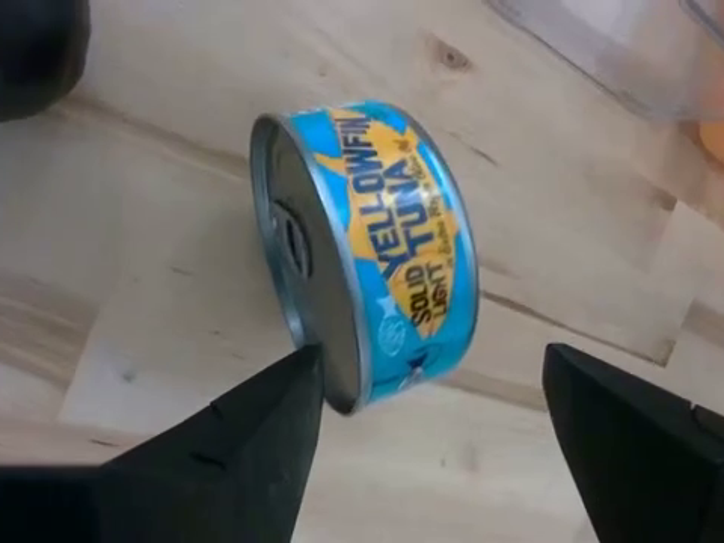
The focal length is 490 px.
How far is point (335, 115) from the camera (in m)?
0.119
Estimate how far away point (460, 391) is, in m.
0.225
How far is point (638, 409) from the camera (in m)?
0.074
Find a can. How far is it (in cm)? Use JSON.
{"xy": [361, 213], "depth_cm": 10.4}
